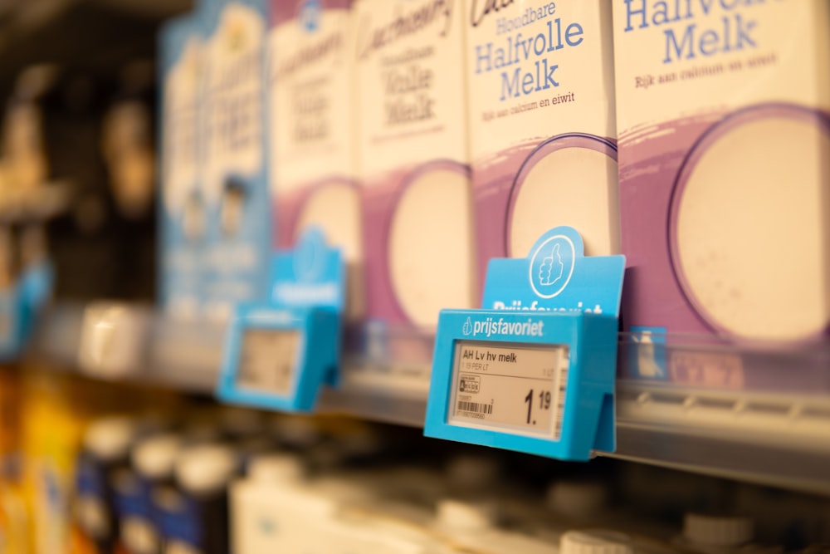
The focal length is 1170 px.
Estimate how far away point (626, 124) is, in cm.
39.8
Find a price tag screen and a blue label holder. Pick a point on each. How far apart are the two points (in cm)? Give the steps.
Price tag screen: pixel (510, 387), depth: about 40.2 cm
Blue label holder: pixel (537, 321), depth: about 39.4 cm
Gap across the image: about 2.4 cm
Depth gap = 40.2 - 39.4 = 0.8 cm
Total distance = sqrt(gap across the image^2 + depth gap^2) = sqrt(2.4^2 + 0.8^2) = 2.5 cm
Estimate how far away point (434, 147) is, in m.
0.472
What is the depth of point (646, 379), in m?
0.377
